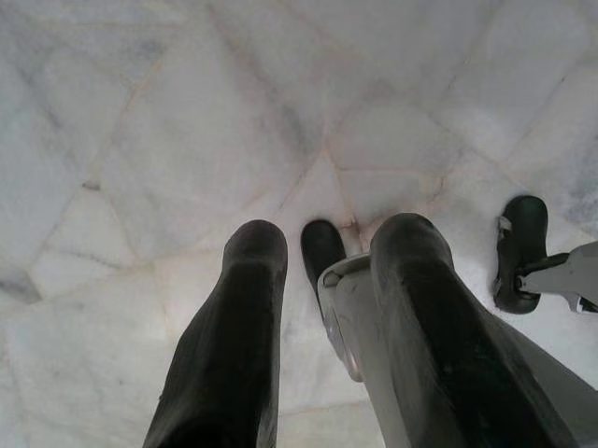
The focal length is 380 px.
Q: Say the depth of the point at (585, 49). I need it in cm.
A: 56.0
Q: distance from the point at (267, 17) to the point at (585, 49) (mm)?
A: 485
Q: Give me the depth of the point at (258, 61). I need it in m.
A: 0.578
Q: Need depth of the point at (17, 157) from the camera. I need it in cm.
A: 61.3
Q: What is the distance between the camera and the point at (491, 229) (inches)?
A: 23.6
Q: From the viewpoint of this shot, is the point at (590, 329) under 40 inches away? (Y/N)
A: Y.
